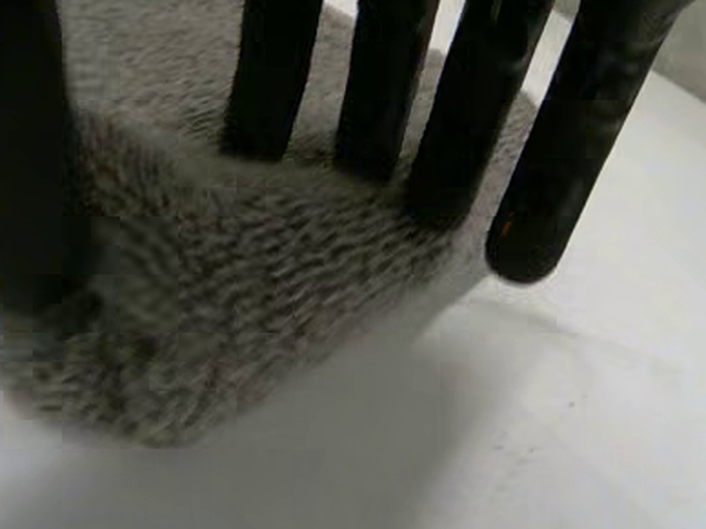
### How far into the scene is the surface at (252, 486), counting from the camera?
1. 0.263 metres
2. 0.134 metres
2.

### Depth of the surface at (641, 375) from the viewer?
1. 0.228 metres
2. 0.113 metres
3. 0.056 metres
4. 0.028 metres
1.

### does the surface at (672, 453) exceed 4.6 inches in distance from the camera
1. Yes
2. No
1.

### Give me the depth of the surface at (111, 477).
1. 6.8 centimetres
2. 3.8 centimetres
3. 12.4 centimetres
3.

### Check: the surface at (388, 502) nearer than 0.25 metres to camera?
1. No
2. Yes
2.

